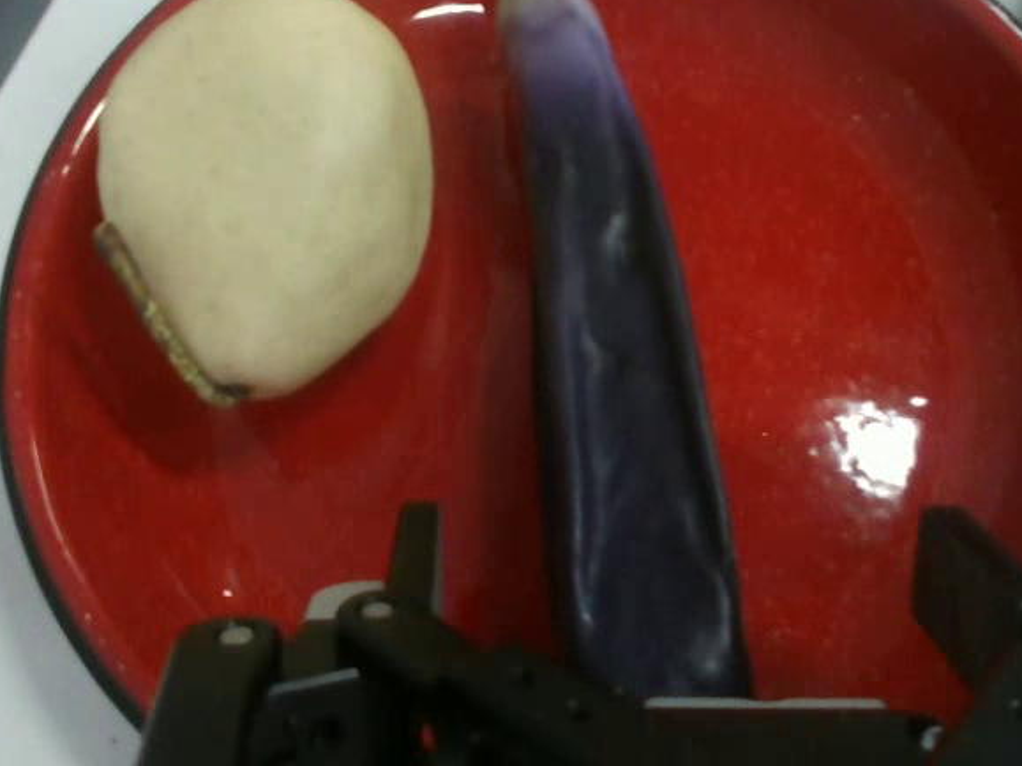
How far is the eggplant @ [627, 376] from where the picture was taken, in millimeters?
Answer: 212 millimeters
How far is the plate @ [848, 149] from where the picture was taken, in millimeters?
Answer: 267 millimeters
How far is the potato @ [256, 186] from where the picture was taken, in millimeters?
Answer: 207 millimeters
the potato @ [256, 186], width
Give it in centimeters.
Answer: 7.4 centimeters
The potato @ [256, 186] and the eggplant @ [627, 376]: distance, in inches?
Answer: 3.2 inches
